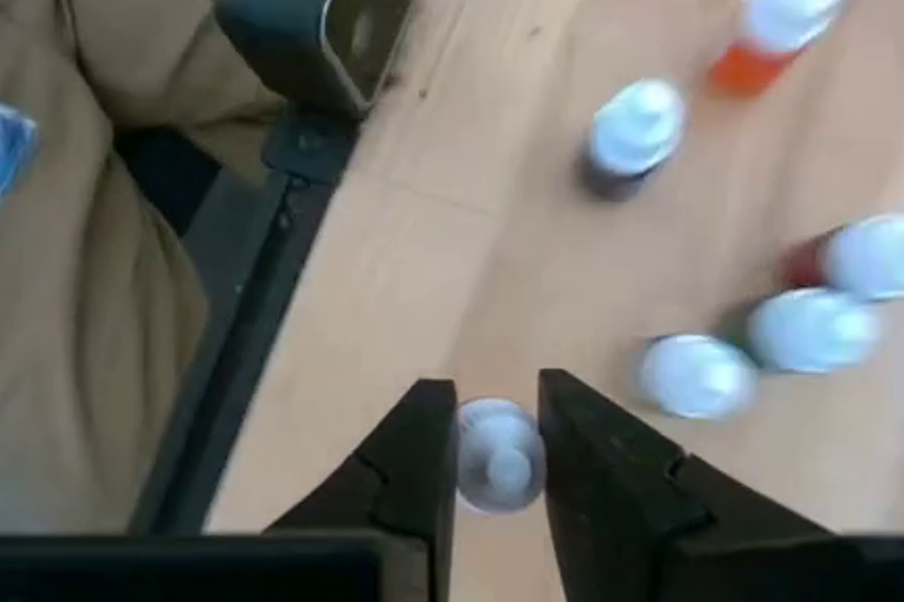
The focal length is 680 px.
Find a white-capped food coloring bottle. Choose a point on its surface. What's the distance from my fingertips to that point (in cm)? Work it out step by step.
Where the fingertips would meet: pixel (495, 396), depth: about 10.9 cm
White-capped food coloring bottle: pixel (494, 461), depth: about 8.9 cm
Forward = object depth - fingertip depth = 8.9 - 10.9 = -2.0 cm
Right of the fingertips: about -0.2 cm
Down from the fingertips: about 0.5 cm
Straight-line distance = sqrt(forward^2 + right^2 + down^2) = sqrt((-2.0)^2 + (-0.2)^2 + 0.5^2) = 2.1 cm
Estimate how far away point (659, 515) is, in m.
0.06
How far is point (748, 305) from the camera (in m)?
0.17
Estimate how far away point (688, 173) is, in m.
0.18
